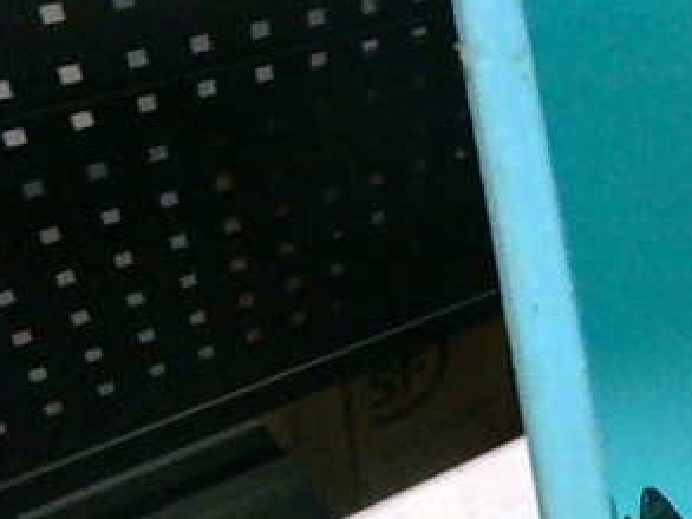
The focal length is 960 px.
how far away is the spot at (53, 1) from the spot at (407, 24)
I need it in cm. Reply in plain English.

About 21.3 centimetres apart.

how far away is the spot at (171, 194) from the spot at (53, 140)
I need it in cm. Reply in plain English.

About 8.1 centimetres apart.

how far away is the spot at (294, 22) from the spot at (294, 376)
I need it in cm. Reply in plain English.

About 29.6 centimetres apart.

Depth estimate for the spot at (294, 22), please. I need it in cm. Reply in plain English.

Depth: 60.1 centimetres.

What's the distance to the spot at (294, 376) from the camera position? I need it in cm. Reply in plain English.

The camera is 77.8 centimetres from the spot at (294, 376).

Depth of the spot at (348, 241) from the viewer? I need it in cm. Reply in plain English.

Close to 71.4 centimetres.

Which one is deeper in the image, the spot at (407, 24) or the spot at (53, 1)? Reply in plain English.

Farther: the spot at (407, 24)

